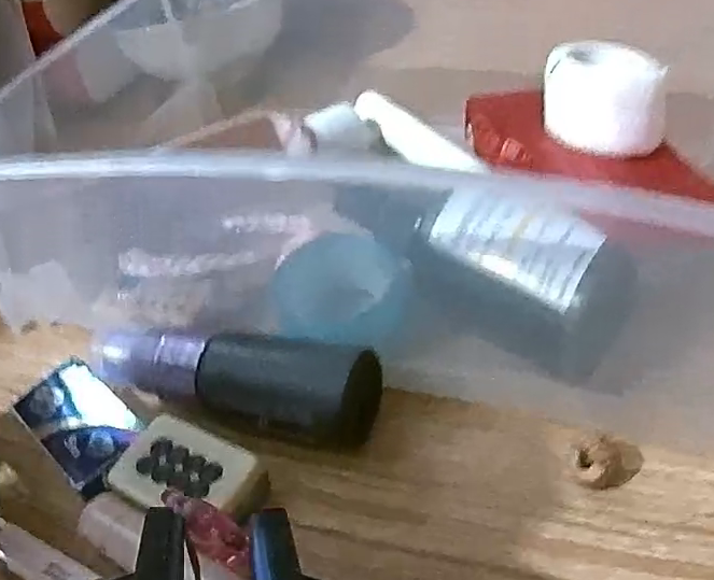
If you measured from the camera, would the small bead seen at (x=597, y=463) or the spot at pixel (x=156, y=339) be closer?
the small bead seen at (x=597, y=463)
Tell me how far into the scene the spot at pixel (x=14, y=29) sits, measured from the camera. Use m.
approx. 0.310 metres
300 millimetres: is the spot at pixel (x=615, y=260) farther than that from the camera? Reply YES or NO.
NO
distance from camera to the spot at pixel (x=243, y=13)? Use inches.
approx. 11.1 inches
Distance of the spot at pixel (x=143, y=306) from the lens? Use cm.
approx. 19.7 centimetres
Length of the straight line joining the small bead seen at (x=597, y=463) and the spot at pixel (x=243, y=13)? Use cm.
approx. 23.5 centimetres
